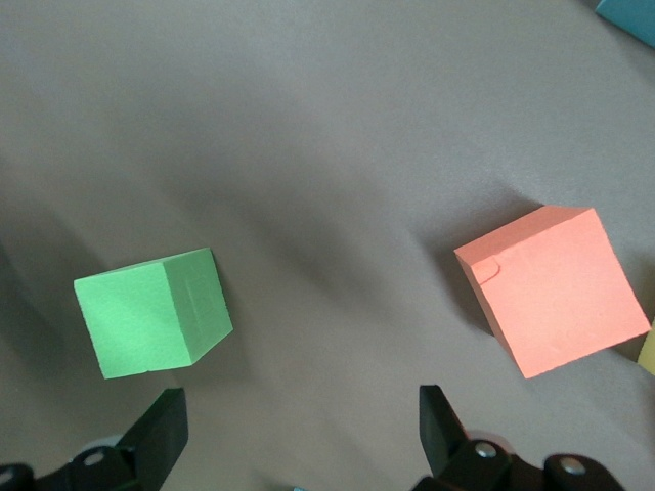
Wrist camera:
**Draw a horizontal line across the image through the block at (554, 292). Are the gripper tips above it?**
No.

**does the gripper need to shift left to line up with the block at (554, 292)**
No

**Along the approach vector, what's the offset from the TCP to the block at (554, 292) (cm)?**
It's 1.8cm.

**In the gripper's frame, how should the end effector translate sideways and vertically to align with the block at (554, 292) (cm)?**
It's 11.3cm to the right and 3.7cm up.

